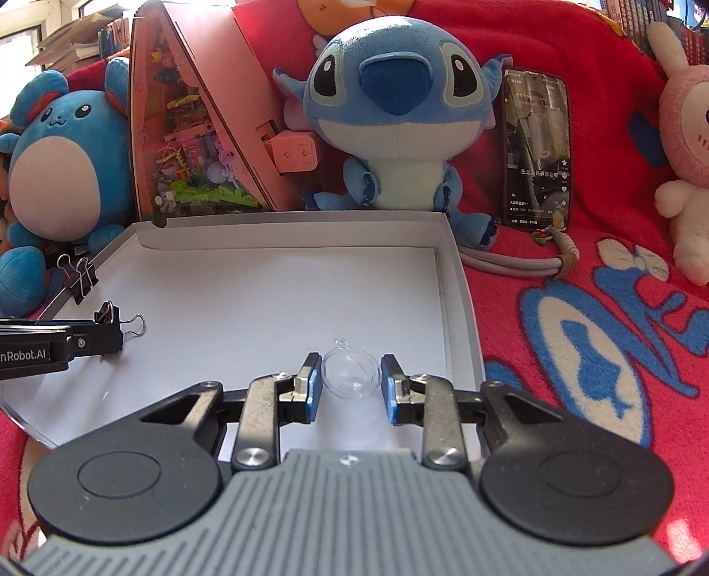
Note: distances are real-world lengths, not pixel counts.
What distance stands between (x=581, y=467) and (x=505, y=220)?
0.279 meters

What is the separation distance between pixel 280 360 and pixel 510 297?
157 millimetres

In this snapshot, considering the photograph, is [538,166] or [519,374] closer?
[519,374]

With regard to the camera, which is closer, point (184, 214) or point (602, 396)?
point (602, 396)

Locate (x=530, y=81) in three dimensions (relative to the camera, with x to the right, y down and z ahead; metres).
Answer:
(0.174, -0.195, 0.241)

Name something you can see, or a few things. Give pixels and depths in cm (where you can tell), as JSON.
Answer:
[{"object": "pink rabbit plush", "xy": [686, 146]}, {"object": "red blanket", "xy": [576, 332], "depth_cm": 17.6}, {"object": "phone", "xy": [536, 150], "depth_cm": 26.2}, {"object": "grey cord", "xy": [509, 265]}, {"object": "blue big-eared plush", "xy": [390, 110], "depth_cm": 19.5}, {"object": "clear plastic ball", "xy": [354, 370]}]

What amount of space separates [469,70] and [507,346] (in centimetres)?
19.0

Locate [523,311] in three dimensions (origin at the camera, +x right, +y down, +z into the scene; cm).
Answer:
(11.4, 1.9, 19.7)

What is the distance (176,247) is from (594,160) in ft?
1.415

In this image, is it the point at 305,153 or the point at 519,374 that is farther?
the point at 305,153

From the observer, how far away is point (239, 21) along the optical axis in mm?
248

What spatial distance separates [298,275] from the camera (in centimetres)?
24.2

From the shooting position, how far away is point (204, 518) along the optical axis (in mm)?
38

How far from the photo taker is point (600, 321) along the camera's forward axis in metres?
0.180

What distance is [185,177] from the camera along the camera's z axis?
10.82 inches

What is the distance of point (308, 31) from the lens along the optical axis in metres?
0.262

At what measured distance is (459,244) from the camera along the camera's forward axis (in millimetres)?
248

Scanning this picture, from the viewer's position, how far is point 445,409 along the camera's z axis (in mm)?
77
